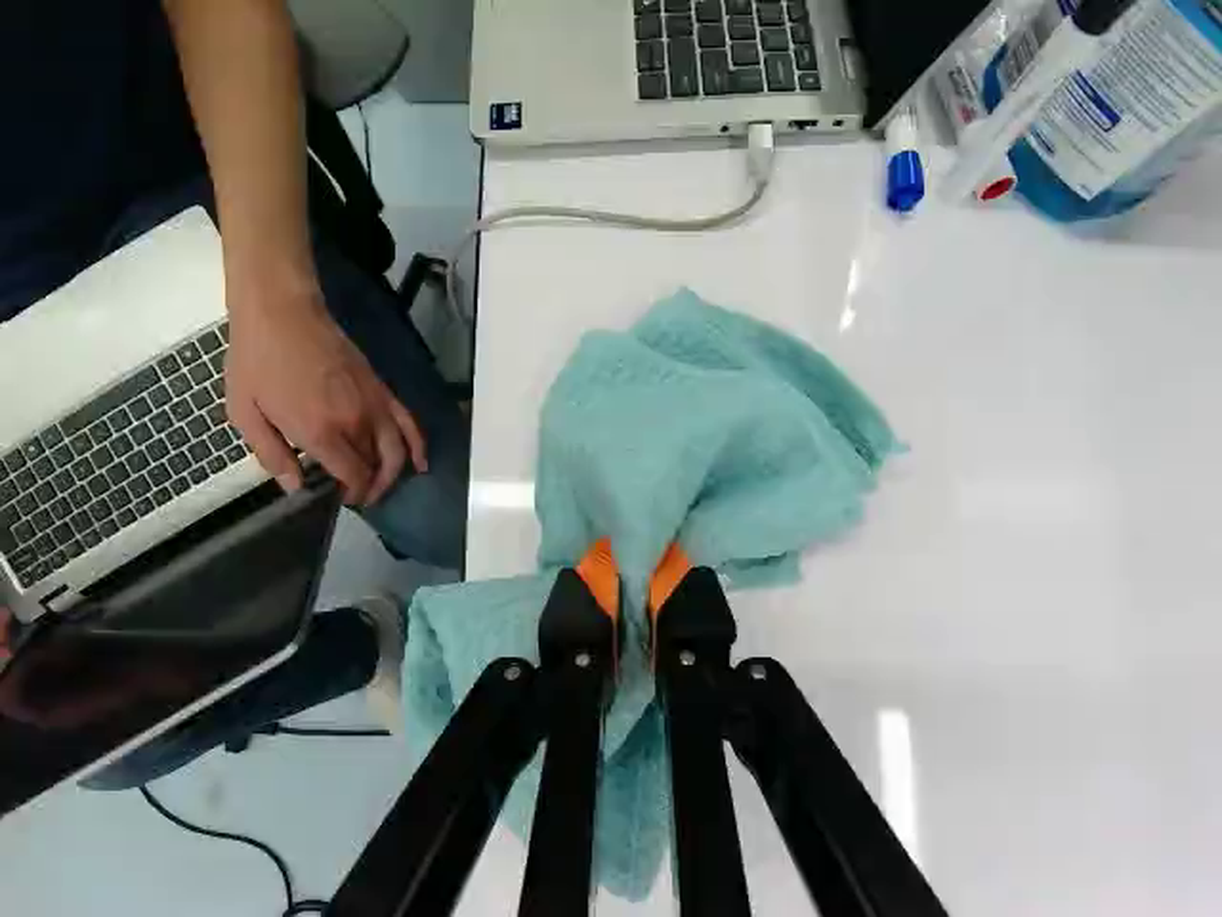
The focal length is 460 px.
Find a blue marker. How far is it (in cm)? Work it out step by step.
Position in the image: (905, 172)
Opposite edges: (905, 109), (905, 213)
Size in the image = 213 - 109 = 104 px
Physical size ≈ 5.7 cm
Distance from the camera = focal length · physical size / size in the image = 460 · 5.7 / 104 = 25.2 cm
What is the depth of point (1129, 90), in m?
0.184
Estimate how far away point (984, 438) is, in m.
0.225
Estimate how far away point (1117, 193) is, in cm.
21.7
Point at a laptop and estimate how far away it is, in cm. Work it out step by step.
Position in the image: (566, 71)
Opposite edges: (472, 72), (862, 72)
Size in the image = 862 - 472 = 390 px
Physical size ≈ 22.0 cm
Distance from the camera = focal length · physical size / size in the image = 460 · 22.0 / 390 = 25.9 cm
